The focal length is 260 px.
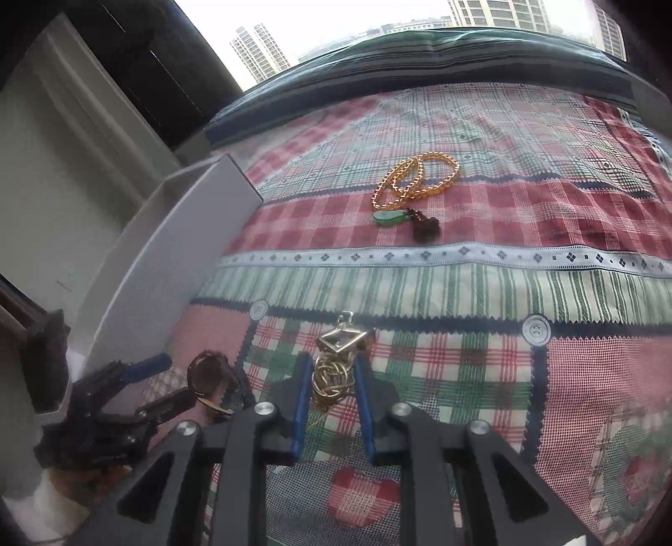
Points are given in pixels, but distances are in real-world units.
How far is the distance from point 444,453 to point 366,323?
139 mm

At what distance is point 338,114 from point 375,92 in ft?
0.33

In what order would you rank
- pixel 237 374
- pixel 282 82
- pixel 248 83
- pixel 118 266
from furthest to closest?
1. pixel 248 83
2. pixel 282 82
3. pixel 118 266
4. pixel 237 374

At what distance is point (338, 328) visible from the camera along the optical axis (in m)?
0.13

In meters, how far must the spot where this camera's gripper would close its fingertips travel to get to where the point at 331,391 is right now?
0.02

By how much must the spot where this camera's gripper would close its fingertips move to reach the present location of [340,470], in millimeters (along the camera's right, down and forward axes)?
(5, 85, 14)

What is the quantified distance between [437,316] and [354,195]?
17.9 cm

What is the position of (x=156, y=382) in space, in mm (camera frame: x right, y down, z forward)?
(-229, 121, 264)

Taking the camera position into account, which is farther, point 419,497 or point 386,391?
point 386,391

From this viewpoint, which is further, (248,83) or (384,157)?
(248,83)

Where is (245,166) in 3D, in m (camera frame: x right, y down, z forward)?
(-0.192, -0.276, 0.505)

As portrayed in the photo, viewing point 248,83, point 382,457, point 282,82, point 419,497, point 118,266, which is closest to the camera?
point 419,497

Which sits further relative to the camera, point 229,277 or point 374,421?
point 229,277

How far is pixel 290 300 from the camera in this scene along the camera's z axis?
243 millimetres

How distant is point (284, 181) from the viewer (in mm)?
379

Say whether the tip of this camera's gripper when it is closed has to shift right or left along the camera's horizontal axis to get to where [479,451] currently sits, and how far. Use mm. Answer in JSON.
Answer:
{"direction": "right", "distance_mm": 39}

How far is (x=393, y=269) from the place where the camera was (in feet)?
0.70

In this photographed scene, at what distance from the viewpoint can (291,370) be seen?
204 mm

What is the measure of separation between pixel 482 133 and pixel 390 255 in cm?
23.5

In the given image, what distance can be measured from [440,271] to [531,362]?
9.9 centimetres

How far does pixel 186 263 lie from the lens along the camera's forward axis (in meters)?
0.30

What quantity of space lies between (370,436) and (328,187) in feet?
1.00

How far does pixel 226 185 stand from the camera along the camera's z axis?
1.038ft

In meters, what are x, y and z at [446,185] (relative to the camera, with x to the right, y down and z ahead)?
(0.119, -0.108, 0.234)

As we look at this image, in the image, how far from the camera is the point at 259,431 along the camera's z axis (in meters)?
0.07

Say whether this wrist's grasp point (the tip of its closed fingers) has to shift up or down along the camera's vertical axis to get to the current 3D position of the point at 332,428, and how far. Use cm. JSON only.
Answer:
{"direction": "down", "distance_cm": 6.0}

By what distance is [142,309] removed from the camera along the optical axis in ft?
0.86
